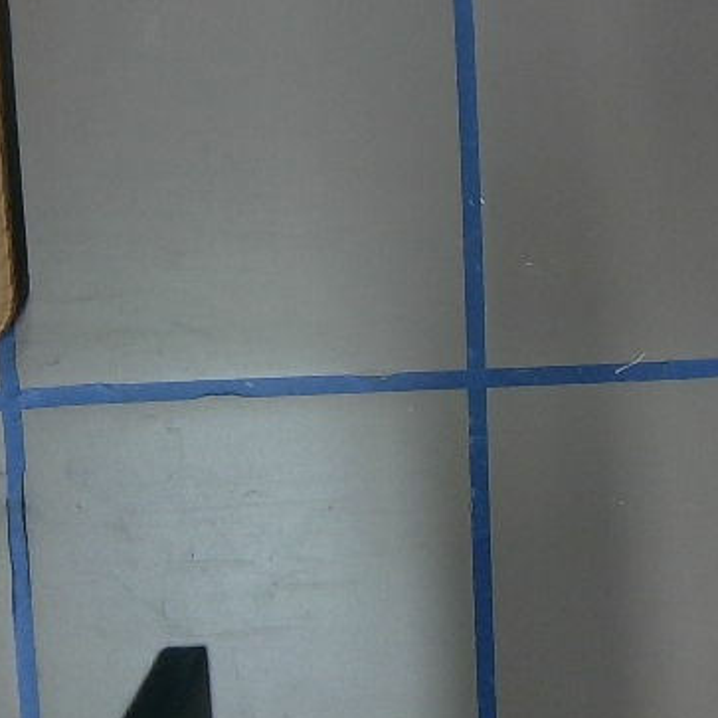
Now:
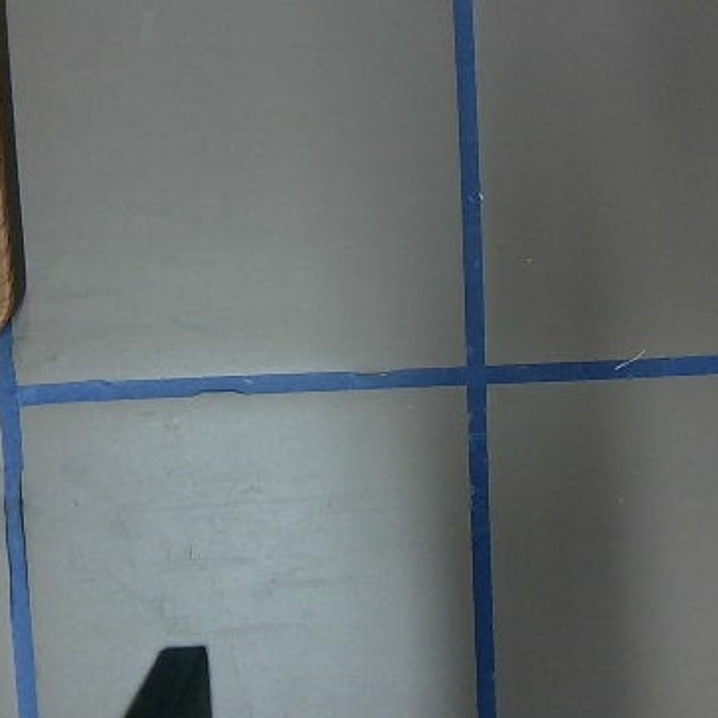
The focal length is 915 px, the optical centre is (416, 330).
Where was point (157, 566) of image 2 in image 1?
[159, 569]
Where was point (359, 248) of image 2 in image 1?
[360, 252]
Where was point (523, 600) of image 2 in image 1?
[523, 602]
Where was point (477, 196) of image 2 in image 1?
[478, 200]
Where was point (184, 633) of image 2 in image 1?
[186, 635]
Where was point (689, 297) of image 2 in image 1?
[688, 301]
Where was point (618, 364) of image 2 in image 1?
[617, 368]
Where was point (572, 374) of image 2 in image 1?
[572, 378]
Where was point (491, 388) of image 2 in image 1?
[492, 392]
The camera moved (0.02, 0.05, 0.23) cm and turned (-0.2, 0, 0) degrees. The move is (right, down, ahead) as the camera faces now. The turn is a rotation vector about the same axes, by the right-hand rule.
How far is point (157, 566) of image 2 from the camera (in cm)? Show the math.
In image 1: (159, 569)
Lens distortion: small
With the camera's turn undone = (159, 569) rotated by (0.2, 0, 0) degrees = (159, 566)
Disparity in x = 159 - 157 = 2 px, too small to triangulate
Depth: about 48.0 cm
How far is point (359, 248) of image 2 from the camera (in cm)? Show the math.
In image 1: (360, 252)
Lens distortion: small
With the camera's turn undone = (360, 252) rotated by (0.2, 0, 0) degrees = (360, 249)
Disparity in x = 360 - 359 = 1 px, too small to triangulate
Depth: about 47.2 cm
